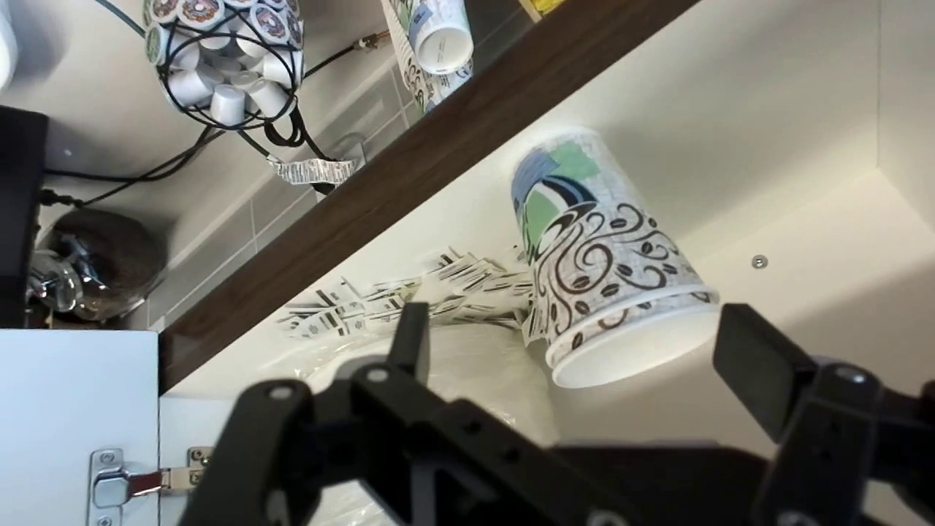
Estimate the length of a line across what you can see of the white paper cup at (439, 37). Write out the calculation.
Real span ≈ 6.3 cm
Endpoints: (409, 37), (471, 37)
Span in the image = 471 − 409 = 62 px
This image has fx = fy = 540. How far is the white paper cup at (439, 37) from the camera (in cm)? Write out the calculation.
Distance = focal length × real span ÷ span in the image = 540 × 6.3 ÷ 62 = 54.9 cm
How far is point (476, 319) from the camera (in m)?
0.479
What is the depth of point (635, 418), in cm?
53.3
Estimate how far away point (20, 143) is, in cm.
87.1
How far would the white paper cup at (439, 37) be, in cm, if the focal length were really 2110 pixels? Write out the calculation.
Distance = focal length × real span ÷ span in the image = 2110 × 6.3 ÷ 62 = 214.4 cm
